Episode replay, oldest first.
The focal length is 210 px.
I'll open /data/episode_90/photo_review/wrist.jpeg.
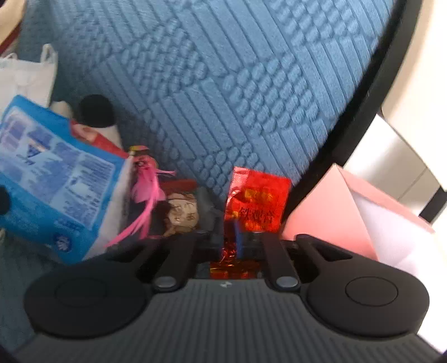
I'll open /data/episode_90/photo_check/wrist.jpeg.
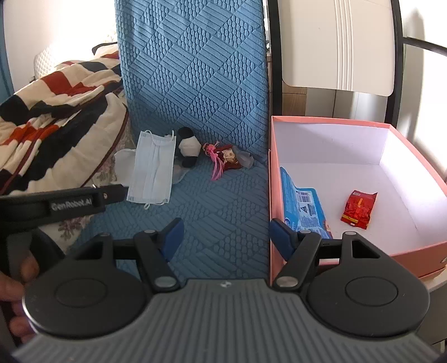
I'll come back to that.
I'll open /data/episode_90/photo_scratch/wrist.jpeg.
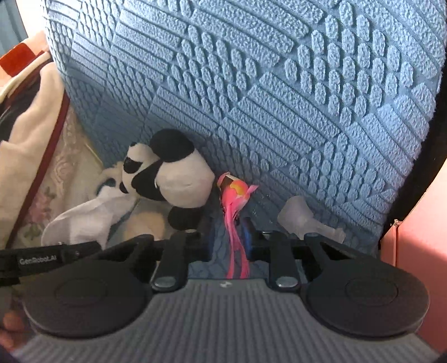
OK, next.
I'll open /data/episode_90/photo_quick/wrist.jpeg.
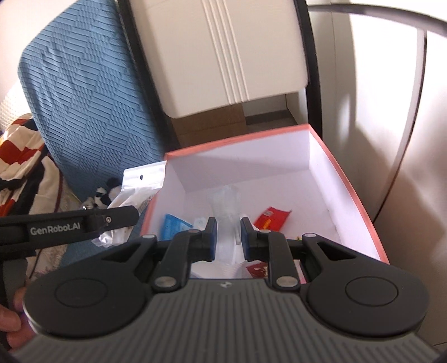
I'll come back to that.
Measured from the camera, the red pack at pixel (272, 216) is 36.6cm away.
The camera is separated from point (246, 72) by 35.1cm.
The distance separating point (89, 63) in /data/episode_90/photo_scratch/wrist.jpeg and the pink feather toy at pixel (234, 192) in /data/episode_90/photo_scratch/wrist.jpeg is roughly 19.6cm.
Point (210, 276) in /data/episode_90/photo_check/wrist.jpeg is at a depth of 27.4cm.
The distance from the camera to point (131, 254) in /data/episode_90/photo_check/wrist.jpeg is 8.0cm.
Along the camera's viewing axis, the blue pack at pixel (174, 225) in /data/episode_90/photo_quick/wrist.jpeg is 33.2cm out.
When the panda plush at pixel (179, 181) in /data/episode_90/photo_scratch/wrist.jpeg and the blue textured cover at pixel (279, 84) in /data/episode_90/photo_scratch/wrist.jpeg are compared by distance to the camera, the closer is the blue textured cover.
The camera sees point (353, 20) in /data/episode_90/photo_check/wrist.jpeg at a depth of 29.3cm.
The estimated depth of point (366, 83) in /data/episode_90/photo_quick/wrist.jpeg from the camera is 33.4cm.
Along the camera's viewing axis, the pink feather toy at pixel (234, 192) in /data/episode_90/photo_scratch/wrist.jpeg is 17.1cm out.
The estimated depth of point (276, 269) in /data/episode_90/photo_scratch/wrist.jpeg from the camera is 6.4cm.
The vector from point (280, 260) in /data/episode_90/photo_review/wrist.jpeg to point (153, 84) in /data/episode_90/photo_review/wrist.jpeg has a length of 15.6cm.
